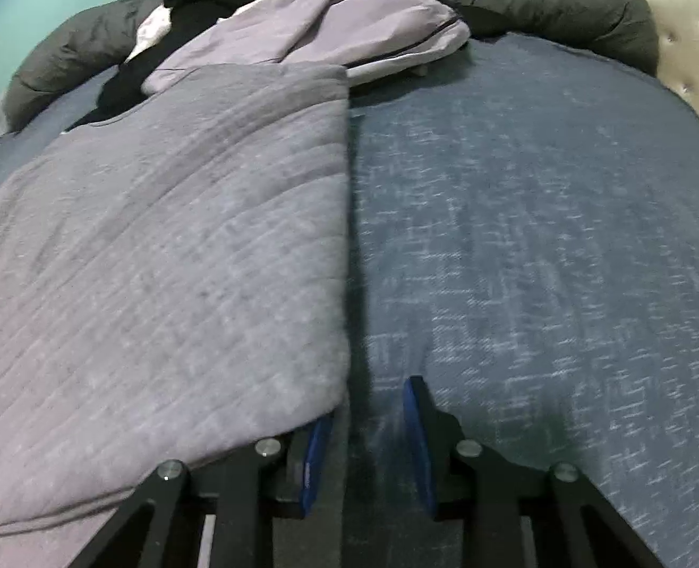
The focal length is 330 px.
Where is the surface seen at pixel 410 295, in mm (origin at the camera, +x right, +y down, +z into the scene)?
(28, 5, 152)

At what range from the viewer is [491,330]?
137 mm

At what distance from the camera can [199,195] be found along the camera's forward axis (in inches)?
6.62

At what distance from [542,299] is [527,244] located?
35 mm

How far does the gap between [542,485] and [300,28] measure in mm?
415

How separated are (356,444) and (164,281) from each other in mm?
116

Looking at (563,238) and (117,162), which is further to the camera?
(117,162)

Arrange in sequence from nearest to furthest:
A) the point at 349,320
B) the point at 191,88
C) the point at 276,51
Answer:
the point at 349,320 → the point at 191,88 → the point at 276,51

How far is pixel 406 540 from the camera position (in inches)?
3.56

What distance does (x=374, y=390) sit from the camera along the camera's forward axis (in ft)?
0.419

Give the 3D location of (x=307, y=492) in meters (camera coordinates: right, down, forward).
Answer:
(-0.011, 0.050, 0.068)

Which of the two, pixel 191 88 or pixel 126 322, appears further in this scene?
pixel 191 88

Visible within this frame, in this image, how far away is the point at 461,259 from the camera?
0.160 meters

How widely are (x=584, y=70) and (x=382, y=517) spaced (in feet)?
2.133

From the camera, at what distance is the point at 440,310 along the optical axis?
5.74 inches

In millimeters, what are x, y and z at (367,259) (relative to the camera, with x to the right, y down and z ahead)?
(9, -12, 165)

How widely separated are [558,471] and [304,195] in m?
0.154

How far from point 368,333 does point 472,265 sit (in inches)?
2.53

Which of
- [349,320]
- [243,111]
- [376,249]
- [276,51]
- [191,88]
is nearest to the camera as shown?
[349,320]

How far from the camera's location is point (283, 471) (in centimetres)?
7.3

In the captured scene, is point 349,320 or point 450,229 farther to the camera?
point 450,229

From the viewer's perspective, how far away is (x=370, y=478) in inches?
4.23

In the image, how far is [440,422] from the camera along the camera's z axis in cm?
8.8
